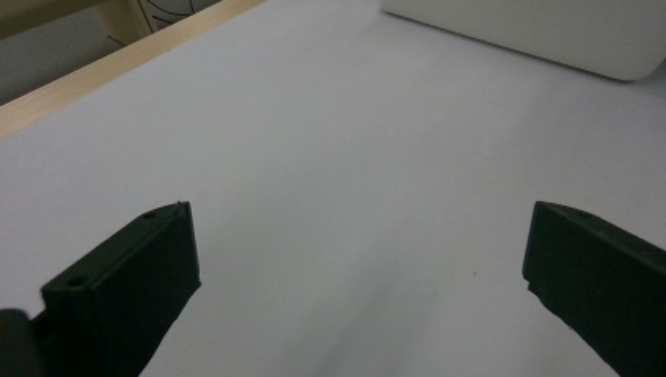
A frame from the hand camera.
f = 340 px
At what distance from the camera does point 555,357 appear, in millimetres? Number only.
161
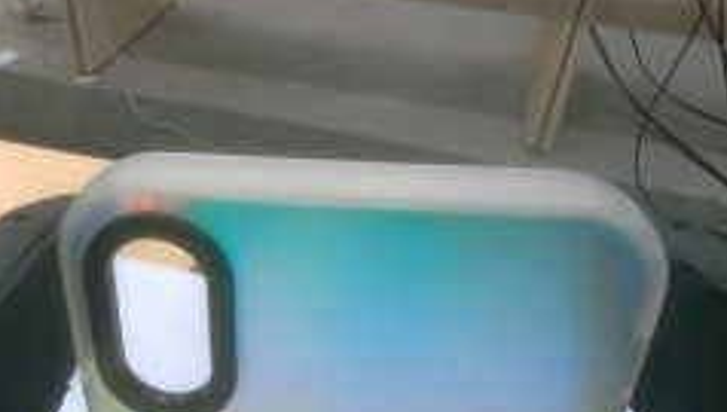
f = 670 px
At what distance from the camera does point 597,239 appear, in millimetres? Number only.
69
